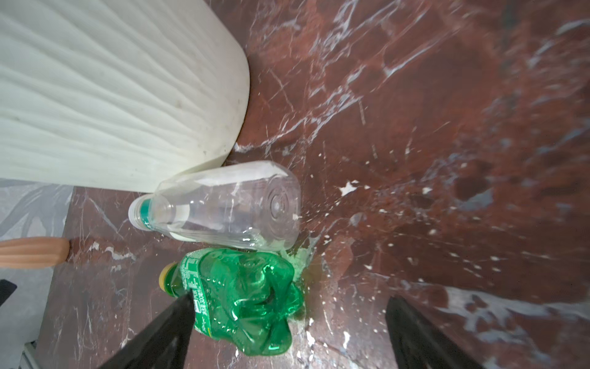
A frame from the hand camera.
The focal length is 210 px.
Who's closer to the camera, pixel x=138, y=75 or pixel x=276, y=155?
pixel x=138, y=75
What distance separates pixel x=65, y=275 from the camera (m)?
0.447
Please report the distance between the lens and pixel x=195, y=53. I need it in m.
0.174
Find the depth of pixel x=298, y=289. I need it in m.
0.162
